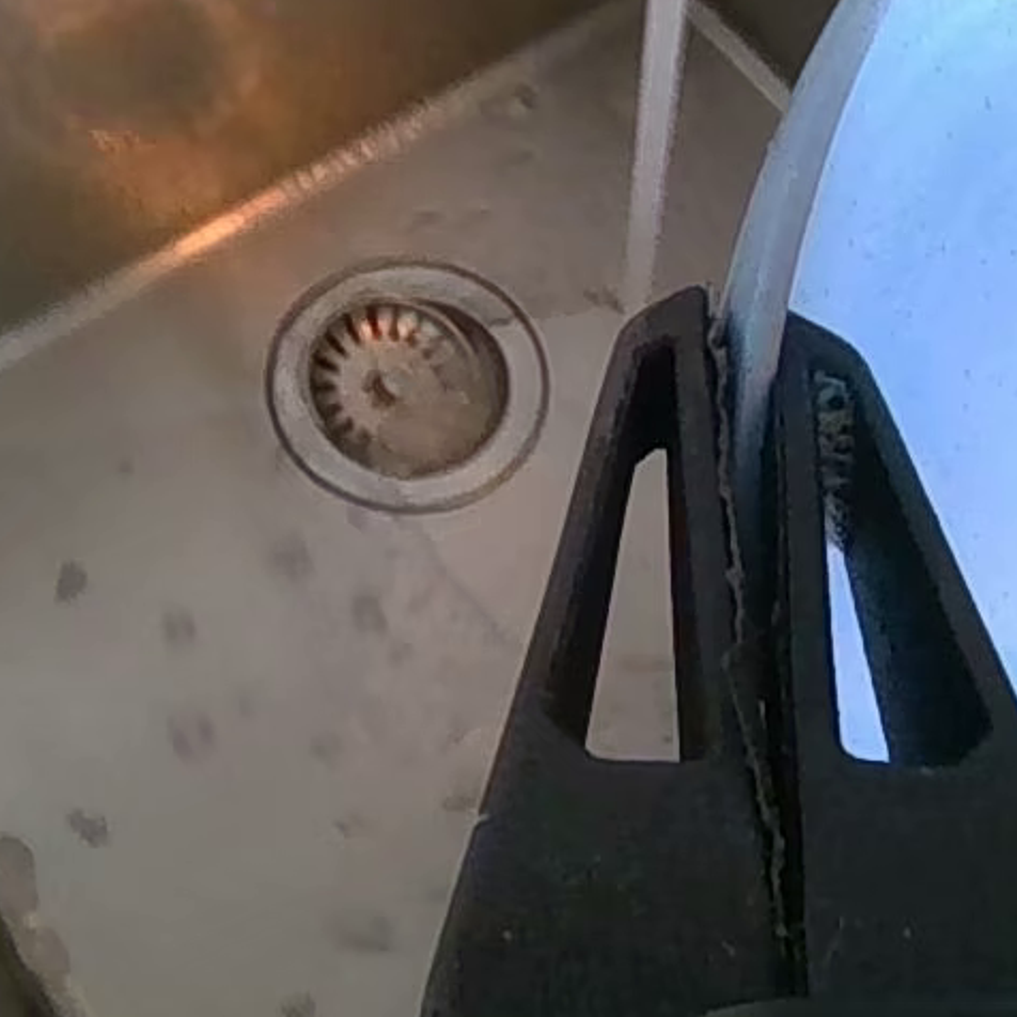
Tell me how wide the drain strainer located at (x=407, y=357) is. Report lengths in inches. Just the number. 4.7
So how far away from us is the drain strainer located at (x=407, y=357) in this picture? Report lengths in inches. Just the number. 24.2
